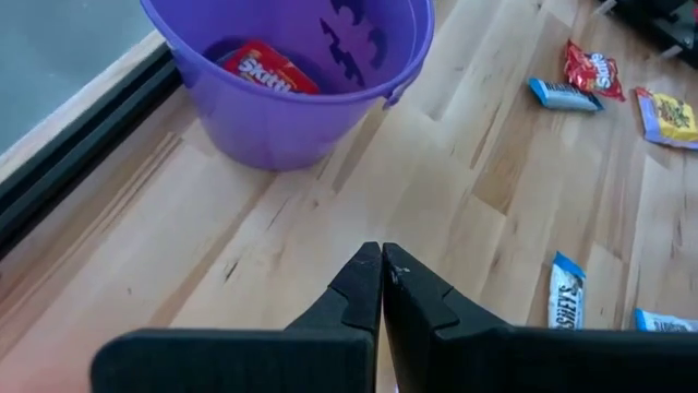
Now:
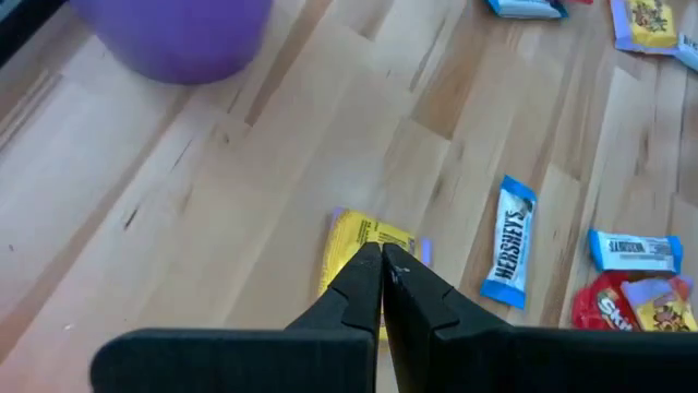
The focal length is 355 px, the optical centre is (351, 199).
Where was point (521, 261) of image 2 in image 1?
hidden
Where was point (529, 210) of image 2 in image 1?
[580, 286]
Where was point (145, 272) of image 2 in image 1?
[240, 322]
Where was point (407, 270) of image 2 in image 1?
on the gripper
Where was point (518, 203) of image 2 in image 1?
[570, 279]
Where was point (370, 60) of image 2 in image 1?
[437, 139]
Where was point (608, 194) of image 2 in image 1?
[647, 275]
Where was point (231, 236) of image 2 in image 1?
[316, 293]
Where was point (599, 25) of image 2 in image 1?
[630, 118]
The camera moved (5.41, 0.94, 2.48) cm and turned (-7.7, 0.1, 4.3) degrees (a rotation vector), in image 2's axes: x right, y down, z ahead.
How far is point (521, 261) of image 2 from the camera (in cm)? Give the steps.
In image 1: hidden, so can't triangulate
Estimated depth ≈ 25.2 cm
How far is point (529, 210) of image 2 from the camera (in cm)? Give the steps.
In image 1: (580, 286)
Lens distortion: small
Without the rotation = (580, 286) rotated by (7.7, -0.1, -4.3) degrees = (579, 220)
Shift in x = 579 - 529 = 50 px
Pixels from centre = 579 - 351 = 228 px
Depth = (focal length * move right - pixels from centre * move ahead) / shift = (355 * 5.41 - 228 * 2.48) / 50 = (1920.55 - 565.44) / 50 = 1355.11 / 50 = 27.1 cm
